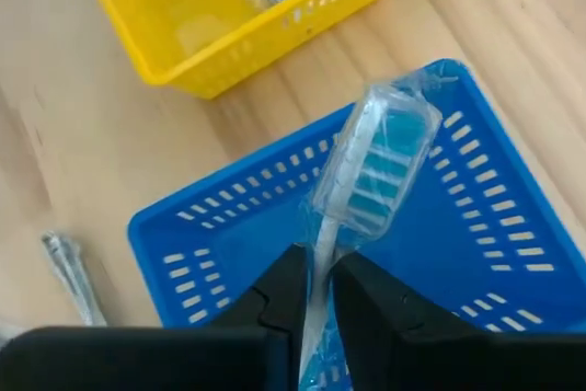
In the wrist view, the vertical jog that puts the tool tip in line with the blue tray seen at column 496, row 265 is 3.6 centimetres down.
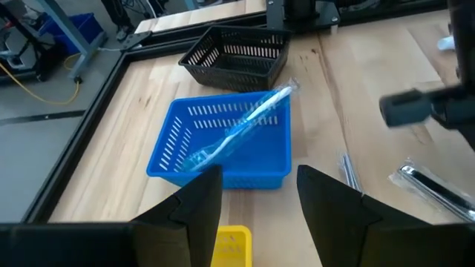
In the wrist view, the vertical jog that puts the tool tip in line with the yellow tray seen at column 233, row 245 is 11.5 centimetres down.
